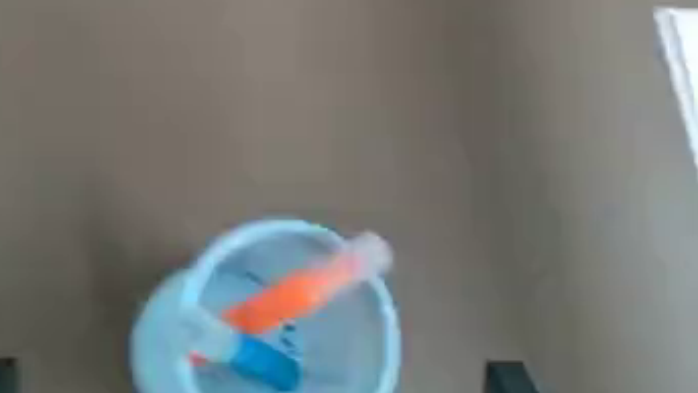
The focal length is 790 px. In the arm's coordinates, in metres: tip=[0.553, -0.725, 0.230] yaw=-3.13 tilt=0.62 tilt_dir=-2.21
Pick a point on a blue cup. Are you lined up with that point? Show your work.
Blue cup: at (263, 337)
Where the gripper would land if lowered straight down: (86, 390)
Error right in the image ~ 0.058 m
Error up in the image ~ 0.020 m
Image right, in the arm's axes = (cos(yaw), sin(yaw)) = (cos(-3.13), sin(-3.13)) = (-1.000, -0.012)
Image up, in the arm's axes = (-sin(yaw), cos(yaw)) = (0.012, -1.000)
Move = error right * image right + error up * image up = 0.058 * (-1.000, -0.012) + 0.020 * (0.012, -1.000) = (-0.058, -0.021) m
Goal = tip + move = (0.553, -0.725) + (-0.058, -0.021) = (0.495, -0.746) m
Distance to move = sqrt((-0.058)**2 + (-0.021)**2) = 0.062 m
Lined up (within 0.02 m)? 0.062 >= 0.02, so no
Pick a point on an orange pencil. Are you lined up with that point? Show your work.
Orange pencil: at (302, 284)
Where the gripper would land if lowered straight down: (86, 390)
Error right in the image ~ 0.057 m
Error up in the image ~ 0.035 m
Image right, in the arm's axes = (cos(yaw), sin(yaw)) = (cos(-3.13), sin(-3.13)) = (-1.000, -0.012)
Image up, in the arm's axes = (-sin(yaw), cos(yaw)) = (0.012, -1.000)
Move = error right * image right + error up * image up = 0.057 * (-1.000, -0.012) + 0.035 * (0.012, -1.000) = (-0.057, -0.036) m
Goal = tip + move = (0.553, -0.725) + (-0.057, -0.036) = (0.496, -0.761) m
Distance to move = sqrt((-0.057)**2 + (-0.036)**2) = 0.067 m
Lined up (within 0.02 m)? 0.067 >= 0.02, so no
